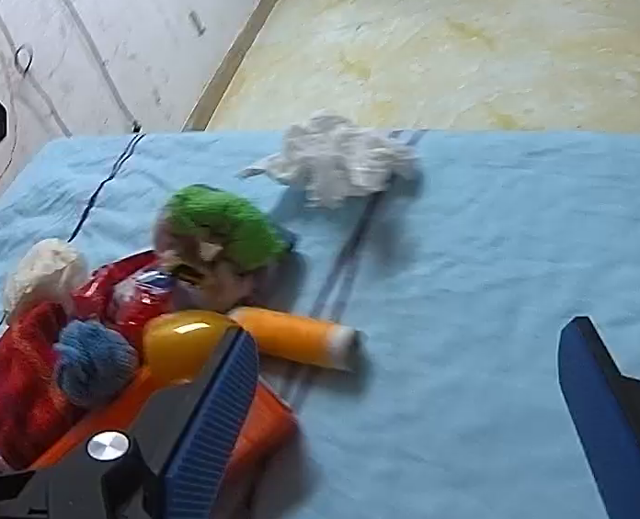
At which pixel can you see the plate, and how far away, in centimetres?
No plate in view
Does this frame include the tissue?
Yep
What's the depth of the green wad in this frame? (in centimetres)
24
Give the pixel coordinates of the orange tube.
300,339
